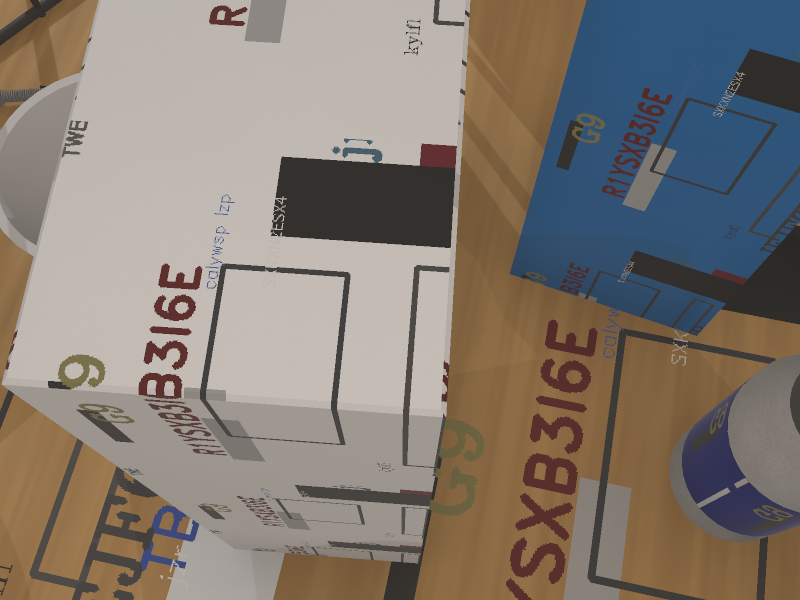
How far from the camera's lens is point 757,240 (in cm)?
25.9

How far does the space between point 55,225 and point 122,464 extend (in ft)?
0.193

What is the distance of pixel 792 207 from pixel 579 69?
0.071 m

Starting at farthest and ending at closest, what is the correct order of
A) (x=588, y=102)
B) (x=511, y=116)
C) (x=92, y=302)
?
(x=511, y=116), (x=588, y=102), (x=92, y=302)

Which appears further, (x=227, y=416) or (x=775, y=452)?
(x=775, y=452)

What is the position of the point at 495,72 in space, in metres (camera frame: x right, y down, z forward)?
(0.040, -0.094, 0.372)

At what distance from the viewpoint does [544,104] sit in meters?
0.367

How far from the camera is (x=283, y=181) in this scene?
0.135 meters

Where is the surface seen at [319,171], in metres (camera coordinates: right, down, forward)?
(-0.012, -0.019, 0.136)

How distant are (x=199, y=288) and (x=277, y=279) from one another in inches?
0.44

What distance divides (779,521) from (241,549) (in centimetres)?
16.9

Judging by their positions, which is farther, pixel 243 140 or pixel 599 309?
pixel 599 309

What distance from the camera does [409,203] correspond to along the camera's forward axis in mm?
134

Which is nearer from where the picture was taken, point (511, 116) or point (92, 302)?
point (92, 302)

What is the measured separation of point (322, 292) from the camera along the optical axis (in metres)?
0.128

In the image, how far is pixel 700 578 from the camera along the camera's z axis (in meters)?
0.297

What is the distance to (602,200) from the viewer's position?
10.59 inches

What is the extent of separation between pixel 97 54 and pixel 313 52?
1.36 inches

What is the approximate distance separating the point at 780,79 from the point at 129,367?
154mm

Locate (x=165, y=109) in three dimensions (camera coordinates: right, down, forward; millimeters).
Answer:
(-37, -30, 140)

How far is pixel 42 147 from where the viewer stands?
28.2 centimetres

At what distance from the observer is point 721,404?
27.3 cm

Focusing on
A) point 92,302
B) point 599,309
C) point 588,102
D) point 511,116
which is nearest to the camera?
point 92,302
